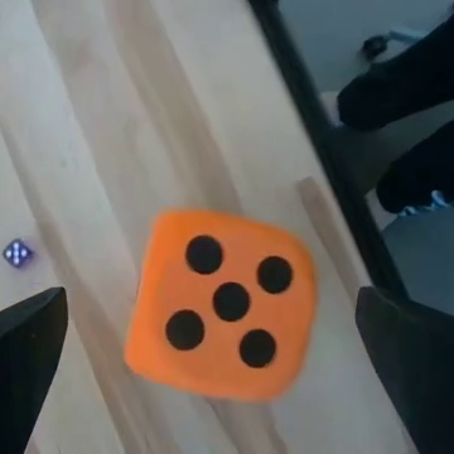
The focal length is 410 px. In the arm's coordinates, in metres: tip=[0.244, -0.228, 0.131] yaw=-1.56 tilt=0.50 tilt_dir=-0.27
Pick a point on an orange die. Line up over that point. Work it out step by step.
Orange die: at (220, 329)
Going straight down, the gripper lands at: (179, 296)
Offset right in the picture: about 0.018 m
Offset up in the picture: about -0.014 m
Picture right, in the arm's axes = (cos(yaw), sin(yaw)) = (cos(-1.56), sin(-1.56)) = (0.011, -1.000)
Picture up, in the arm's axes = (-sin(yaw), cos(yaw)) = (1.000, 0.011)
Move = offset right * picture right + offset up * picture up = 0.018 * (0.011, -1.000) + (-0.014) * (1.000, 0.011) = (-0.014, -0.018) m
Target = tip + move = (0.244, -0.228) + (-0.014, -0.018) = (0.230, -0.246) m
Length of the move = sqrt((-0.014)^2 + (-0.018)^2) = 0.023 m
Already lined up (within 0.02 m)? 0.023 >= 0.02, so no
